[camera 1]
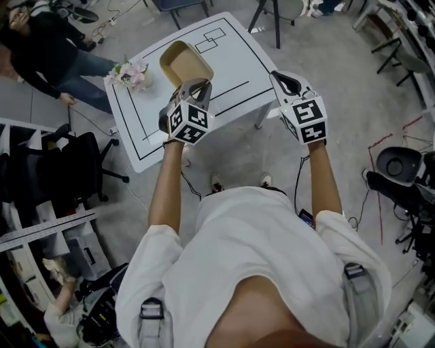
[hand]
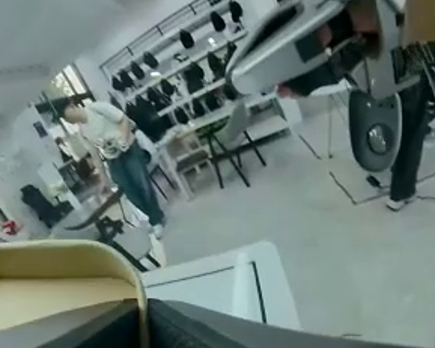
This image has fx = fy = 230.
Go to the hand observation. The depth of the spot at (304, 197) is 1.96 meters.
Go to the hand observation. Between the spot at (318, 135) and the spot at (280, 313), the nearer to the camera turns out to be the spot at (280, 313).
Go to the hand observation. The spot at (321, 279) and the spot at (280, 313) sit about 1.10 meters from each other.
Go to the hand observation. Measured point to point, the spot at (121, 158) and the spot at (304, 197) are 1.68 meters apart.
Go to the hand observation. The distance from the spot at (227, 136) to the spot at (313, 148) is 1.02 meters.
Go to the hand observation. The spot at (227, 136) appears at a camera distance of 2.29 meters.
